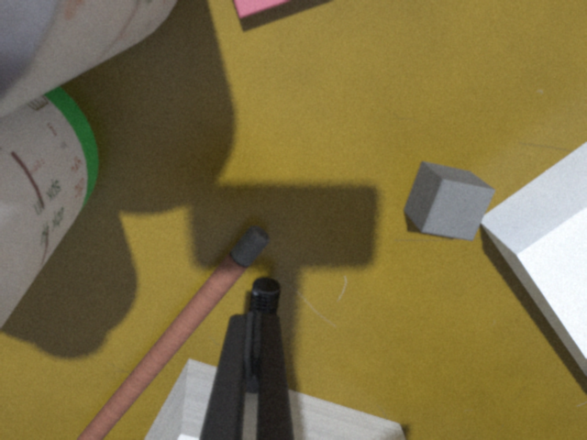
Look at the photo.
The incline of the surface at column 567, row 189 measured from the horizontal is 90 degrees.
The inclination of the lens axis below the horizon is 63 degrees.
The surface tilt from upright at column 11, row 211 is 0 degrees.
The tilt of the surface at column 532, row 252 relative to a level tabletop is 0 degrees.
